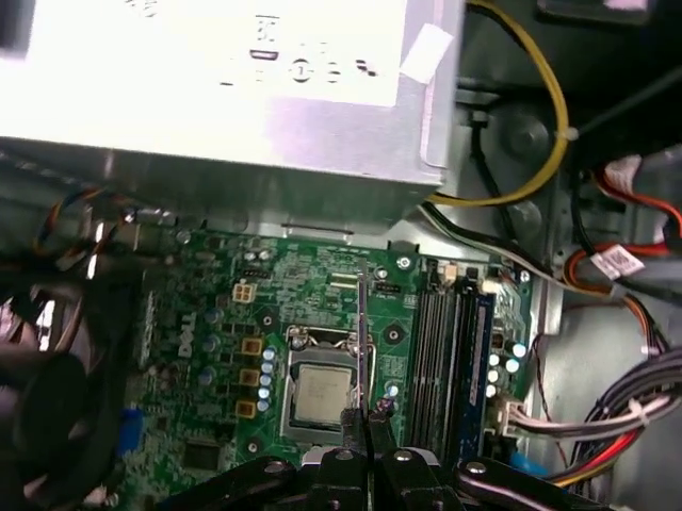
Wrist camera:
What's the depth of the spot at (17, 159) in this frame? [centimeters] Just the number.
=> 13.8
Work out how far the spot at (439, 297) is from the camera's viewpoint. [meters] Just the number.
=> 0.247
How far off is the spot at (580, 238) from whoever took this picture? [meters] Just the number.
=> 0.196
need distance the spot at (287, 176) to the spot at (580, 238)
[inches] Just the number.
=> 5.8
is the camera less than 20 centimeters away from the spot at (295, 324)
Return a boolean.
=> false
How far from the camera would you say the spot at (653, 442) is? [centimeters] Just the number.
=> 27.0
